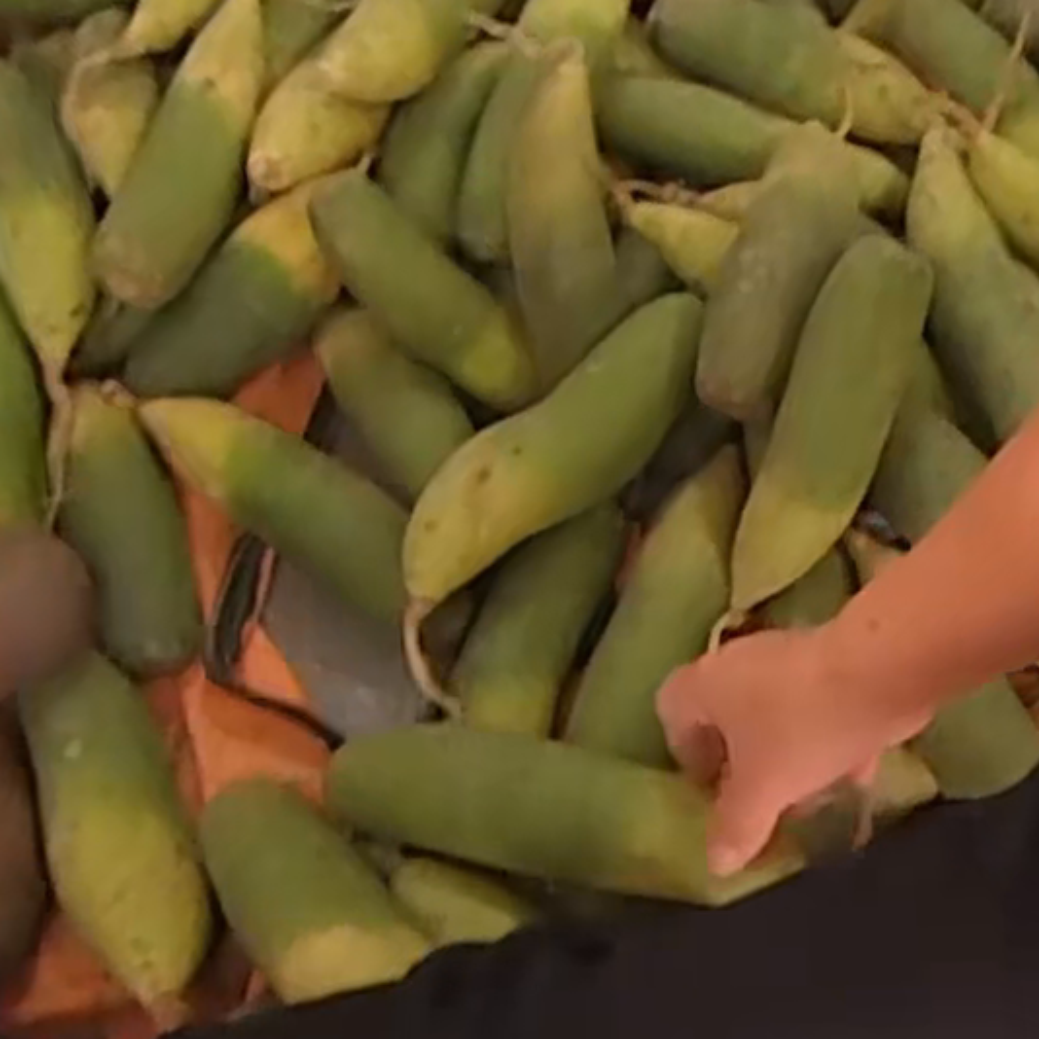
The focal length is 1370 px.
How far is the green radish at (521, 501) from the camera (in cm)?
68.2
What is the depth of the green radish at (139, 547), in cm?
70.3
